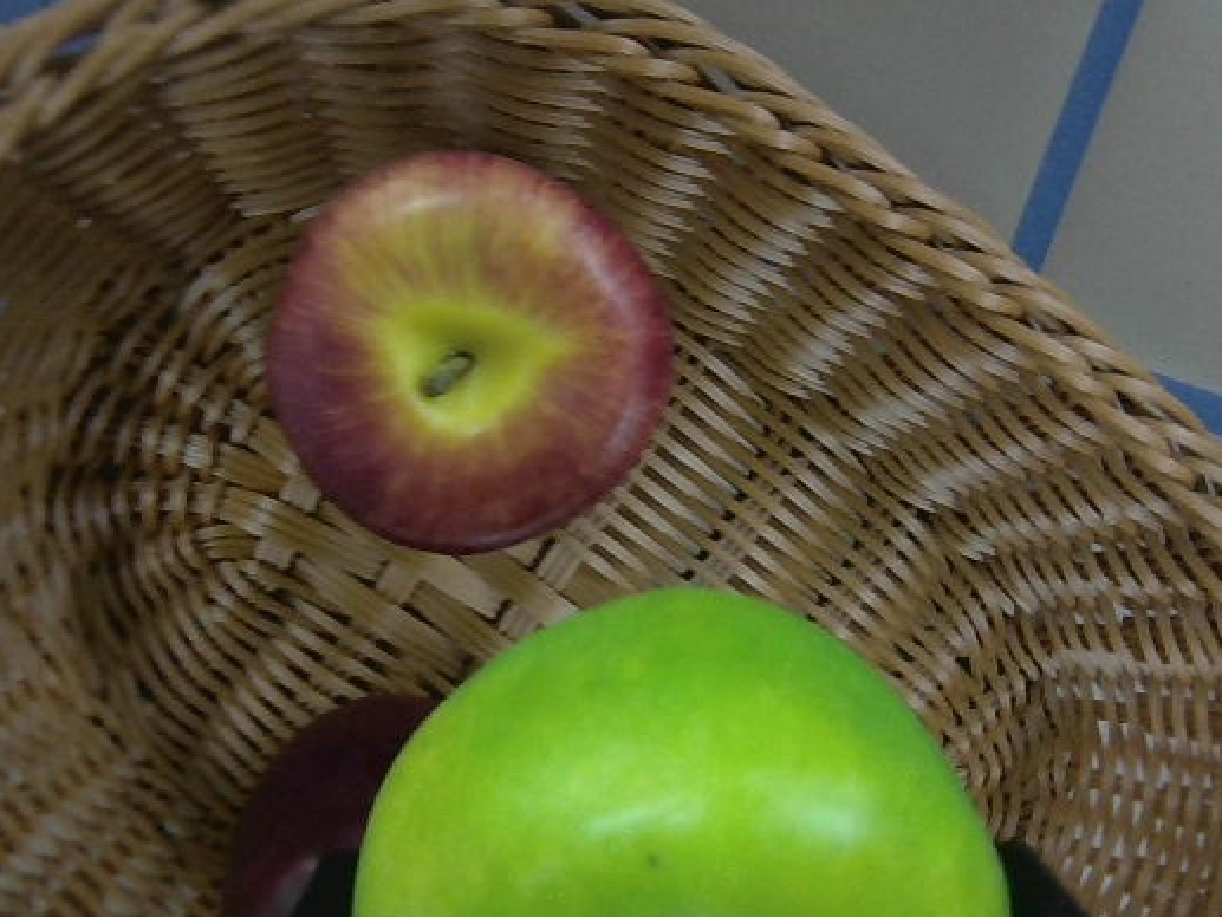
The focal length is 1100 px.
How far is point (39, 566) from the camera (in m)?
0.250
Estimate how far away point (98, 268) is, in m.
0.230
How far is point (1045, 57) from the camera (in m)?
0.267
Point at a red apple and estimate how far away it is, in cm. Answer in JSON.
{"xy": [471, 360], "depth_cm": 19.2}
